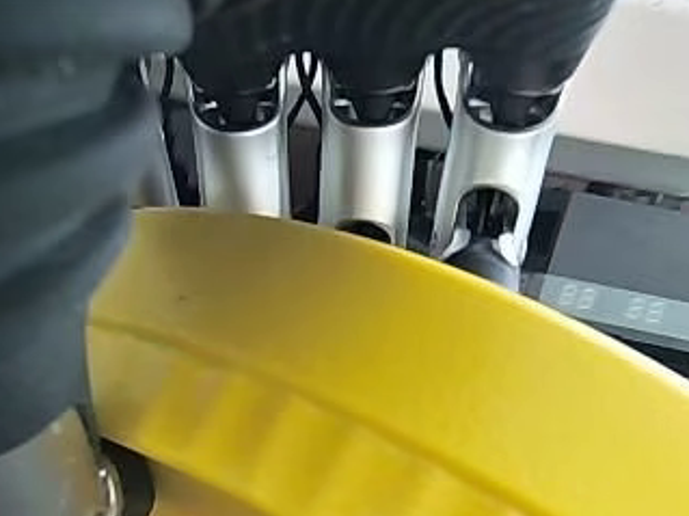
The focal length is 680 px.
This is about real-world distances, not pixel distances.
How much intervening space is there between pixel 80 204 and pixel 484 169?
0.084 m

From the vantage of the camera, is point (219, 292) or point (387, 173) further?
point (387, 173)

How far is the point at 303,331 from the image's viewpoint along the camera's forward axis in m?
0.092

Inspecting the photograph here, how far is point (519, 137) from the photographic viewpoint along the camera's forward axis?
12.3 cm

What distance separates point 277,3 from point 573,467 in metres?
0.065

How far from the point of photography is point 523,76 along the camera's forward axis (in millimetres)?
102

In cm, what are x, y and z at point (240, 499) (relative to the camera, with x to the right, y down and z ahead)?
(-1.3, 3.1, 8.5)

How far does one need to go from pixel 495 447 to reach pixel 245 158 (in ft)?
0.227

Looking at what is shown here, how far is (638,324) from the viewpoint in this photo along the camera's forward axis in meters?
0.259

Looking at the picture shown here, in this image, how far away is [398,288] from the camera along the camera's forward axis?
0.093 meters

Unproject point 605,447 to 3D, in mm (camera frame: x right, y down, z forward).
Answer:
(31, 23, 81)

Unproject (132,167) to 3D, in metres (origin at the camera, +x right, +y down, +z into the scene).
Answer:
(-0.020, -0.008, 0.065)

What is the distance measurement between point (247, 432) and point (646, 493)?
0.049 m

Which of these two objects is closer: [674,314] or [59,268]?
[59,268]

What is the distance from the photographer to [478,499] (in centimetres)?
8.0

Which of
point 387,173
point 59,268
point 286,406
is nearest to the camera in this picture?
point 59,268

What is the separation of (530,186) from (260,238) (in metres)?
0.059

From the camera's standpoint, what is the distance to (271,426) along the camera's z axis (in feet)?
0.283

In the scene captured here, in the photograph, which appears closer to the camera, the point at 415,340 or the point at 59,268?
the point at 59,268

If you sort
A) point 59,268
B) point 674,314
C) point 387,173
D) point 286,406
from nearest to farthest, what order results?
1. point 59,268
2. point 286,406
3. point 387,173
4. point 674,314

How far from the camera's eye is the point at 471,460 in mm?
81

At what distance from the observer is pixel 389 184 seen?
0.135 m
